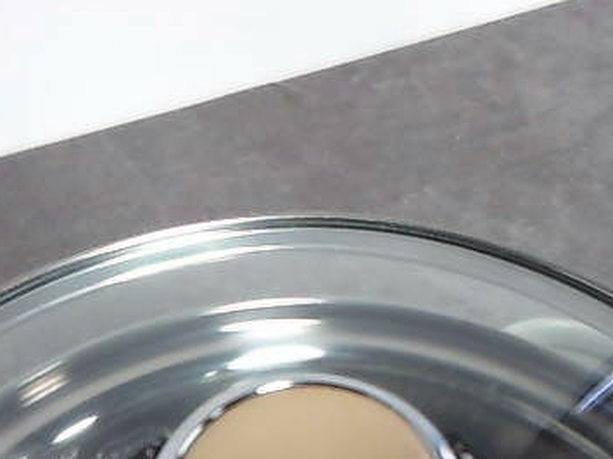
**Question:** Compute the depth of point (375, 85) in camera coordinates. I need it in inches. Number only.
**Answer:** 26.7

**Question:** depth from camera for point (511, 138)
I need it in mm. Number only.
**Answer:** 609

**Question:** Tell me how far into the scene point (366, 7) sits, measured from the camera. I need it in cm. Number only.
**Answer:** 69.6

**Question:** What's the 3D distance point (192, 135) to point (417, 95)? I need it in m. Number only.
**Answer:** 0.192

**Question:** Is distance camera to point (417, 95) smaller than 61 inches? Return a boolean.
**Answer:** True

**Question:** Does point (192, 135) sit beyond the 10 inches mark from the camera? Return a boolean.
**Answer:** True

